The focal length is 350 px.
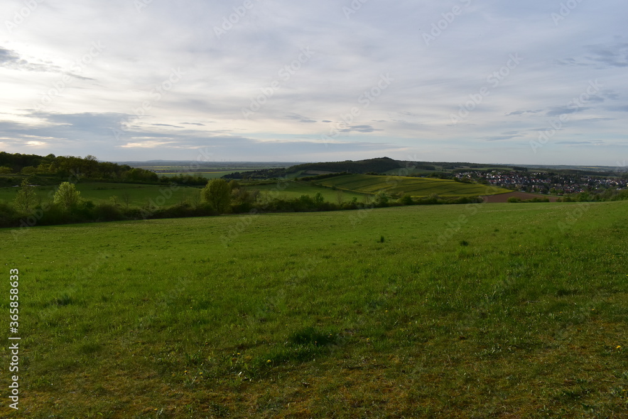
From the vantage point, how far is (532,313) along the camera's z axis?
787 centimetres

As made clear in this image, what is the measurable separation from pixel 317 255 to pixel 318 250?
150cm

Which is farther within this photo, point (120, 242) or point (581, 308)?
point (120, 242)

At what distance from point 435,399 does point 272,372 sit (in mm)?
2689

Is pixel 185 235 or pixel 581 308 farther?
pixel 185 235

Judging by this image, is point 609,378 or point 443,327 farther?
point 443,327

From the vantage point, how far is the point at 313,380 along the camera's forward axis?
5.71 metres

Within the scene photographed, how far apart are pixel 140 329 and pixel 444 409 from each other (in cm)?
656

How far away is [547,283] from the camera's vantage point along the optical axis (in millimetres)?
9562

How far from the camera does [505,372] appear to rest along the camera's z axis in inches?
221

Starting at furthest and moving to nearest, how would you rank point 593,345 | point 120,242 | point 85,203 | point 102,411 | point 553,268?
point 85,203 > point 120,242 > point 553,268 > point 593,345 > point 102,411

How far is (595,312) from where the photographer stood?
7.70m

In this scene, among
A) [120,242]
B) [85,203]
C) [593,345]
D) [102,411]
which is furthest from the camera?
[85,203]

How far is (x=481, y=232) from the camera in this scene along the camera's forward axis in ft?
68.0

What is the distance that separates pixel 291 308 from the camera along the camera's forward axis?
888 cm

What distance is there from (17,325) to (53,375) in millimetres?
3186

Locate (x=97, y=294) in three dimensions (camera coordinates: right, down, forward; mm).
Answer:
(-6580, 2598, 10508)

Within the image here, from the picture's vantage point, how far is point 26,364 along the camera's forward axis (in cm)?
639

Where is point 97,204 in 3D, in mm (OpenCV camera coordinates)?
(-39073, -905, 62219)

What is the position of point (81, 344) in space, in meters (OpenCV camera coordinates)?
(-4.76, 2.77, 7.09)

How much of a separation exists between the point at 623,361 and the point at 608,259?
24.8 feet

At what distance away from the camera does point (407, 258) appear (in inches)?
542

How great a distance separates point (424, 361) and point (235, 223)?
4031 cm
